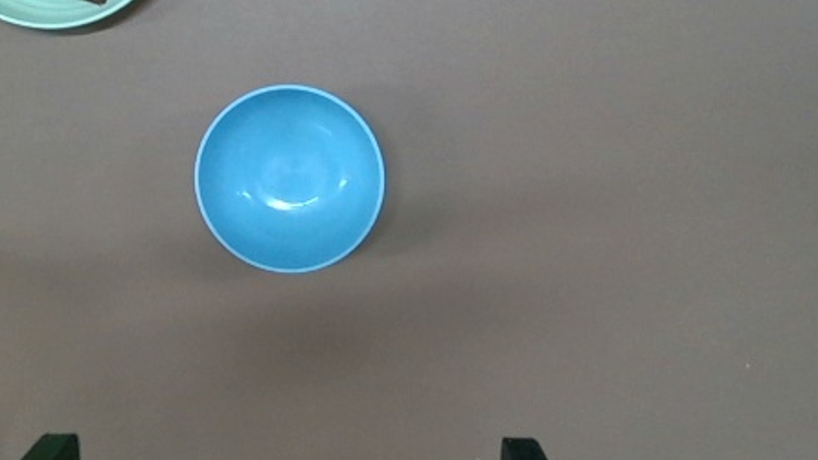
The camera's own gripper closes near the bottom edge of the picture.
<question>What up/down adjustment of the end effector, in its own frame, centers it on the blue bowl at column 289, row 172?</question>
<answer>Up by 38 millimetres.</answer>
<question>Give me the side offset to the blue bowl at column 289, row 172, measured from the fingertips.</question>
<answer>Left by 28 millimetres.</answer>
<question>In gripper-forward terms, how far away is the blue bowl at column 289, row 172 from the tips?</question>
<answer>About 392 millimetres.</answer>
